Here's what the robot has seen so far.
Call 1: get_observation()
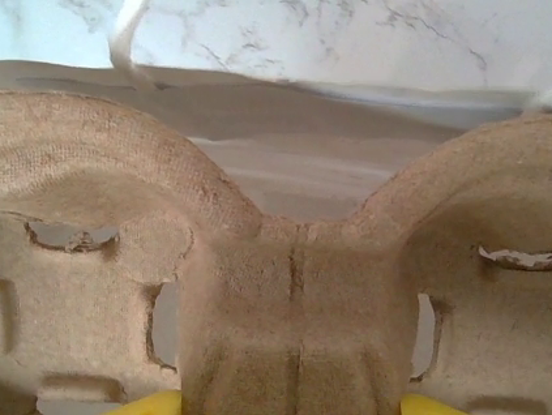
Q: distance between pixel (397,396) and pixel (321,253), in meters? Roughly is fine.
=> 0.03m
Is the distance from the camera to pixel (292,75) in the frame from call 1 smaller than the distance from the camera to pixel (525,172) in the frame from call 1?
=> no
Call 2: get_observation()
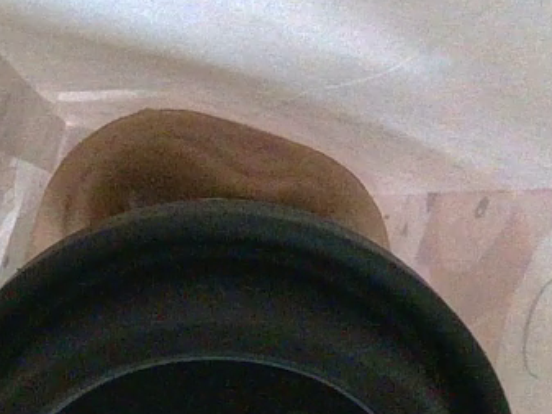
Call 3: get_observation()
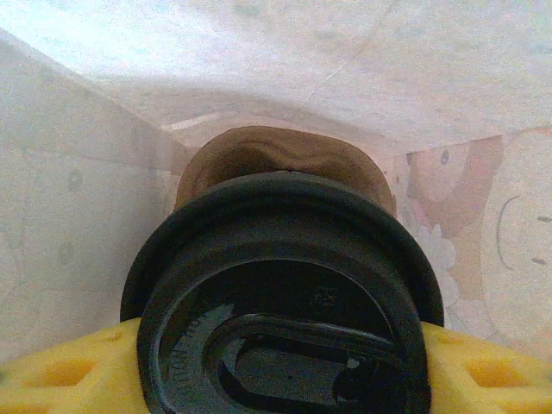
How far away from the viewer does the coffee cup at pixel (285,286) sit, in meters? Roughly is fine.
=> 0.08m
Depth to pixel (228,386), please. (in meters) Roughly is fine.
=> 0.08m
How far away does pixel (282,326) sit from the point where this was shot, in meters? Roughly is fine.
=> 0.08m
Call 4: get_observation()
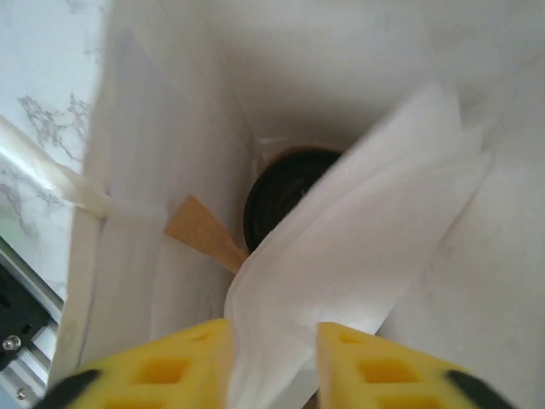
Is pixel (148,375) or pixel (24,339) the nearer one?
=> pixel (148,375)
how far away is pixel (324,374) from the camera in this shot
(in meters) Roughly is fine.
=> 0.08m
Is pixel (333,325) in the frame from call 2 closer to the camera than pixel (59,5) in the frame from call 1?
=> yes
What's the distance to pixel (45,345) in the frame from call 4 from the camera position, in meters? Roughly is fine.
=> 0.33m
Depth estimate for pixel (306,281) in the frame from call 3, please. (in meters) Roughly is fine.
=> 0.08m
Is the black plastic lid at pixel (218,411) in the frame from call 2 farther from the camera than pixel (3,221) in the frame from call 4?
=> no
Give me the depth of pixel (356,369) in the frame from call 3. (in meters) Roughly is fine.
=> 0.08m
